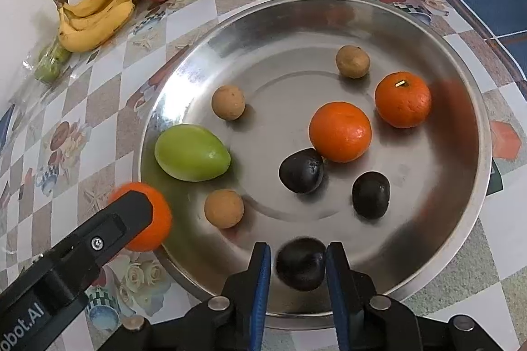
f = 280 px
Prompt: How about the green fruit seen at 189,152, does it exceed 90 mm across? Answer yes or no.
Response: No.

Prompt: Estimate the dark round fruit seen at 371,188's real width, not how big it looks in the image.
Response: 21 mm.

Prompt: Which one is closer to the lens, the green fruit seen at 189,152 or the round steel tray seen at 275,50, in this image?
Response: The green fruit.

